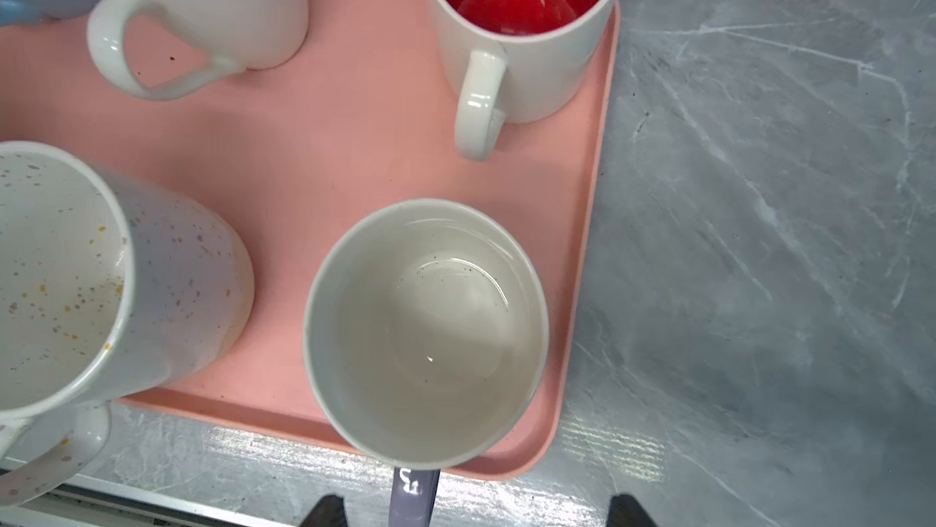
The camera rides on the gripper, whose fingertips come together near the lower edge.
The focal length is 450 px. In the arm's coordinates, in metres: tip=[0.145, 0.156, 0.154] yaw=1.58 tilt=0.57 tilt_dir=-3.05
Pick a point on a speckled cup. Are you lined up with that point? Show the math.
Speckled cup: pixel (65, 285)
Where the gripper would land: (488, 441)
Gap right in the image ≈ -0.202 m
Gap up in the image ≈ 0.054 m
Image right, in the arm's axes = (cos(yaw), sin(yaw)) = (cos(1.58), sin(1.58)) = (-0.009, 1.000)
Image up, in the arm's axes = (-sin(yaw), cos(yaw)) = (-1.000, -0.009)
Move = gap right * image right + gap up * image up = -0.202 * (-0.009, 1.000) + 0.054 * (-1.000, -0.009) = (-0.052, -0.202) m
New position = tip + move = (0.145, 0.156) + (-0.052, -0.202) = (0.093, -0.046) m
Distance to move = sqrt((-0.052)^2 + (-0.202)^2) = 0.209 m
Lined up (within 0.02 m)? 0.209 >= 0.02, so no
